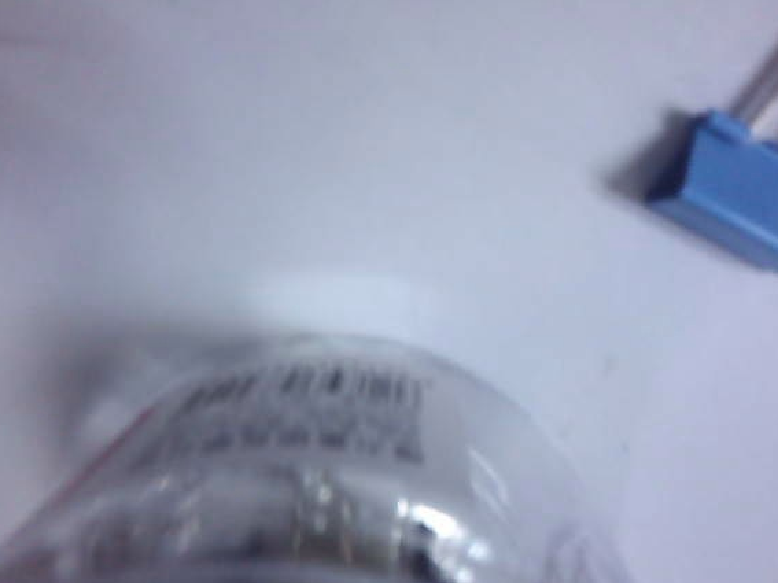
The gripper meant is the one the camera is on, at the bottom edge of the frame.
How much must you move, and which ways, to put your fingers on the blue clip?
5.9 centimeters right, 5.0 centimeters up, 2.5 centimeters forward.
